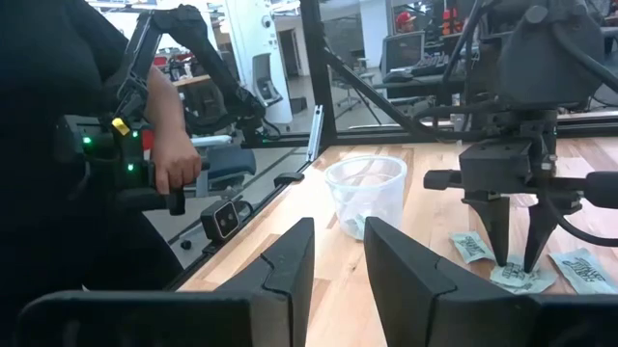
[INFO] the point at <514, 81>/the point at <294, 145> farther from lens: point at <294, 145>
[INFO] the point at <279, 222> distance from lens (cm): 49
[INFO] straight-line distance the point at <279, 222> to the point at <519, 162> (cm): 33
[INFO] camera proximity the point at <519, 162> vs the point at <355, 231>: point at <519, 162>
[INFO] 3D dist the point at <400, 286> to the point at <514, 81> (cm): 22
